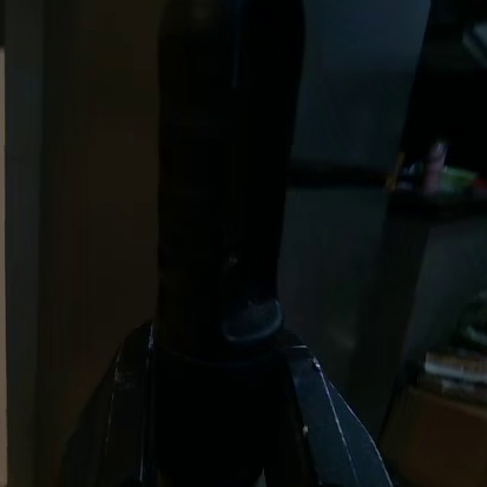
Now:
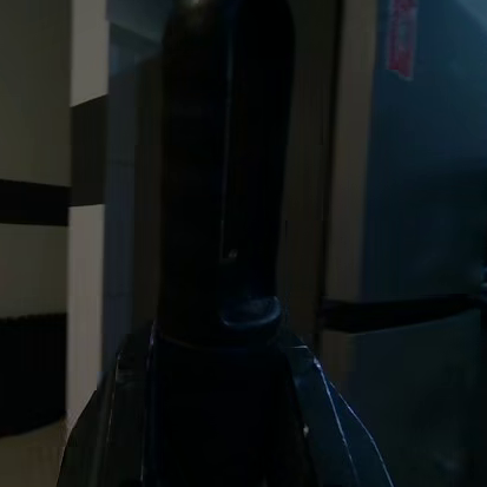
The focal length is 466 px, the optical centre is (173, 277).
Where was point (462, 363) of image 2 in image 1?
[365, 238]
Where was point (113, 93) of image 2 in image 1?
out of view
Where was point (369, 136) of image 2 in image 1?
out of view
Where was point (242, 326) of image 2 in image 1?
on the gripper
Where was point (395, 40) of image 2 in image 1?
out of view
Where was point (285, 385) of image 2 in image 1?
on the gripper
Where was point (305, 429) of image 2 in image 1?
on the gripper
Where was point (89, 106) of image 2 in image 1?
out of view
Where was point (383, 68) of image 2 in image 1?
out of view
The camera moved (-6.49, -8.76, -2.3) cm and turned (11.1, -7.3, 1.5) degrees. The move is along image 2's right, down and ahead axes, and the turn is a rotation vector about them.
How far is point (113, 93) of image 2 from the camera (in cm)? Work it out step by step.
In image 1: out of view, so can't triangulate
Depth by eye ≈ 99.8 cm
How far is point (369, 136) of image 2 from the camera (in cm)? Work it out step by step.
In image 1: out of view, so can't triangulate
Depth by eye ≈ 64.5 cm
